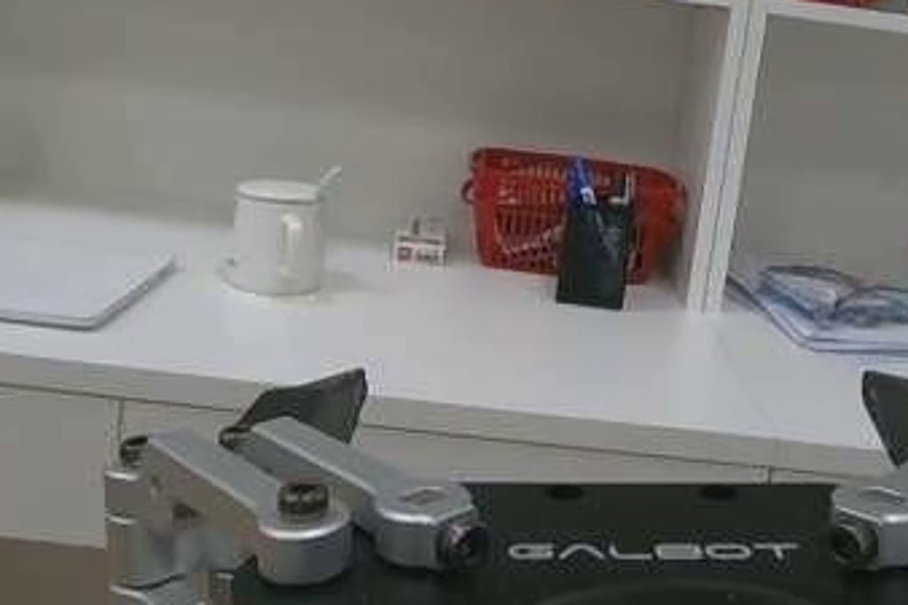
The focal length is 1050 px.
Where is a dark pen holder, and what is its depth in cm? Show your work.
Pixel: (597, 235)
Edges: (589, 304), (603, 205)
Apparent size = sqrt((603 - 589)^2 + (304 - 205)^2) = 100 px
Actual size: about 10.5 cm
Depth = focal length * actual size / apparent size = 1050 * 10.5 / 100 = 110.2 cm
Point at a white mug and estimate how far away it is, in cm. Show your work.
Pixel: (275, 235)
Edges: (272, 181), (272, 294)
Apparent size = 294 - 181 = 113 px
Actual size: about 10.7 cm
Depth = focal length * actual size / apparent size = 1050 * 10.7 / 113 = 99.4 cm
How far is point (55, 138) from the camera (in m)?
1.327
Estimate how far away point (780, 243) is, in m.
1.389
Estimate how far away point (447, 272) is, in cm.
115.7
